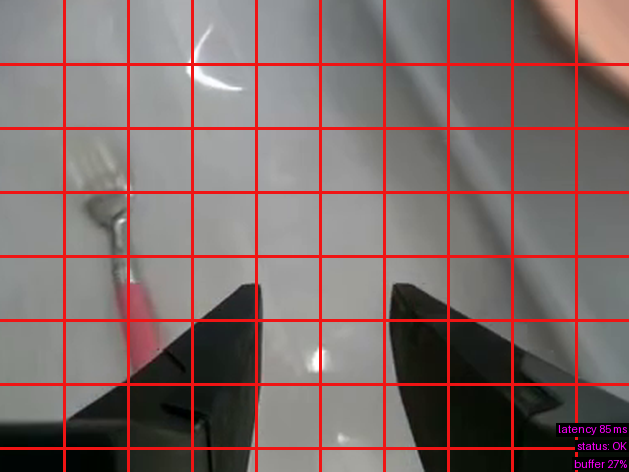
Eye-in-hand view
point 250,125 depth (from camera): 0.274 m
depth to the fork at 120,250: 0.269 m
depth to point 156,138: 0.281 m
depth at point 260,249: 0.257 m
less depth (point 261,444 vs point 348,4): point 261,444
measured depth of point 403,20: 0.270 m
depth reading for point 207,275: 0.259 m
